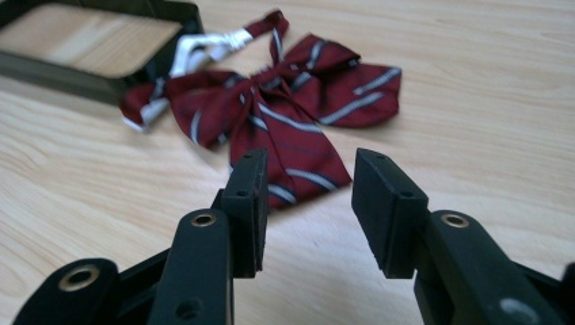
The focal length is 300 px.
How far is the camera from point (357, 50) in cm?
23.1

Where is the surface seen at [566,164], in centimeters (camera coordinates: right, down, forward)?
(15.2, 0.1, 16.0)

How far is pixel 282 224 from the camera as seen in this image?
15.3cm

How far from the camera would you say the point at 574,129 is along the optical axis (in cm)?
17.3

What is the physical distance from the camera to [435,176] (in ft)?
0.531

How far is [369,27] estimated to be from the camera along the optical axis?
248mm

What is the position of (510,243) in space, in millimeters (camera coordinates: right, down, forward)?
(106, 38, 139)

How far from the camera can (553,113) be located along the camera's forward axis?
181mm

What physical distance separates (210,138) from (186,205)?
4.1cm

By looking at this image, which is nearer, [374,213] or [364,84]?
[374,213]

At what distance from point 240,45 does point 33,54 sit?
6.90 inches

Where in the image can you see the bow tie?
(271, 115)

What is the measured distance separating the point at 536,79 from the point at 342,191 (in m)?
0.161

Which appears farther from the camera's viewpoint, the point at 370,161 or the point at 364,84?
the point at 364,84

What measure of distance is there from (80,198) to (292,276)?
0.132m

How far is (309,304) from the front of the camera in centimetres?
13.0

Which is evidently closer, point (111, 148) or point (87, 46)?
point (111, 148)

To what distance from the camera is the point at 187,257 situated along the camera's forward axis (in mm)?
57
